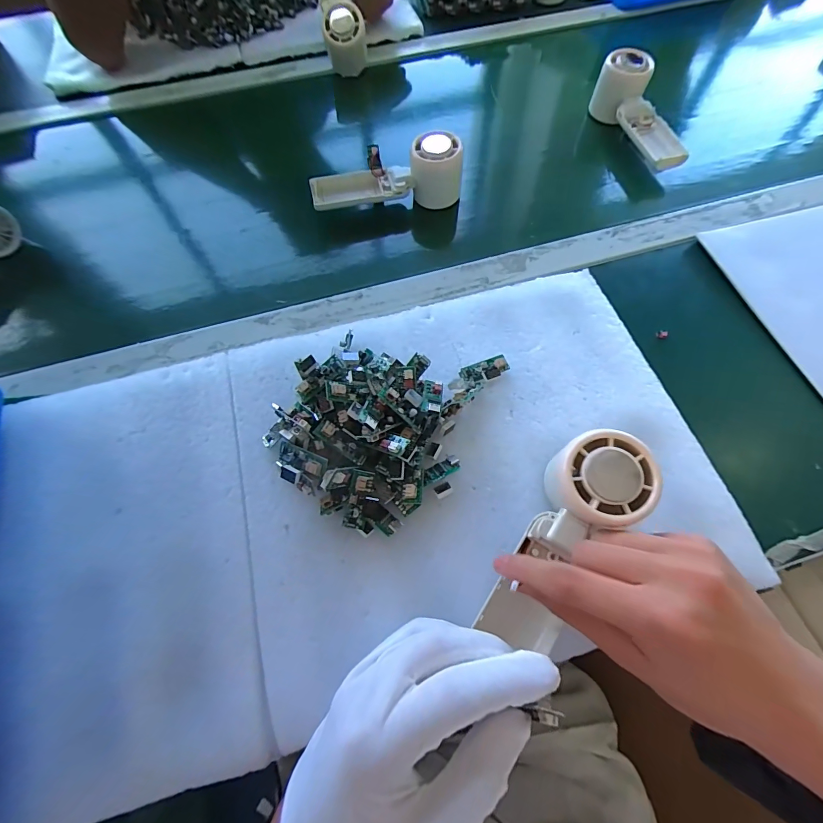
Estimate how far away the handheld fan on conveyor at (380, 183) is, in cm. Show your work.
Edge pixels: (308, 182), (462, 181)
Actual size ≈ 16.7 cm
Size in the image = √((462 - 308)² + (182 - 181)²) = 154 px
Focal length ≈ 380 px
Distance from the camera = focal length × actual size / size in the image = 380 × 16.7 / 154 = 41.2 cm
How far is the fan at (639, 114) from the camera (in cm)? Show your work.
Edge pixels: (614, 50), (659, 172)
Actual size ≈ 15.2 cm
Size in the image = √((659 - 614)² + (172 - 50)²) = 130 px
Distance from the camera = focal length × actual size / size in the image = 380 × 15.2 / 130 = 44.4 cm
